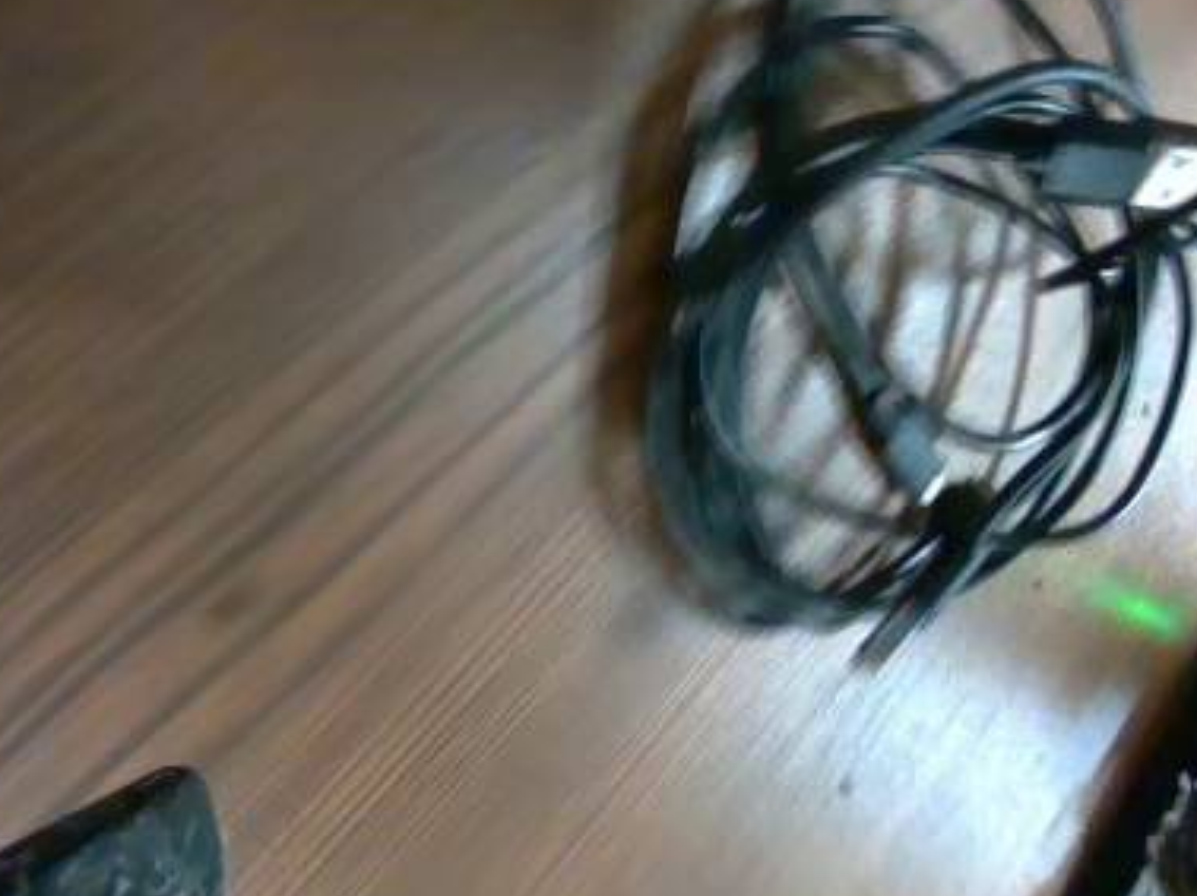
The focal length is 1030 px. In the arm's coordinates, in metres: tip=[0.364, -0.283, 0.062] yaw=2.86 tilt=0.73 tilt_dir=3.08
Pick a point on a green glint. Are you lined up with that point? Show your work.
Green glint: pixel (1125, 599)
Spot straight below the gripper: (372, 582)
Gap right in the picture ≈ 0.258 m
Gap up in the picture ≈ -0.085 m
Picture right, in the arm's axes = (cos(yaw), sin(yaw)) = (cos(2.86), sin(2.86)) = (-0.961, 0.278)
Picture up, in the arm's axes = (-sin(yaw), cos(yaw)) = (-0.278, -0.961)
Move = gap right × picture right + gap up × picture up = 0.258 × (-0.961, 0.278) + (-0.085) × (-0.278, -0.961) = (-0.224, 0.153) m
Goal = tip + move = (0.364, -0.283) + (-0.224, 0.153) = (0.140, -0.130) m
Distance to move = √((-0.224)² + 0.153²) = 0.271 m
Lined up (within 0.02 m)? 0.271 ≥ 0.02, so no
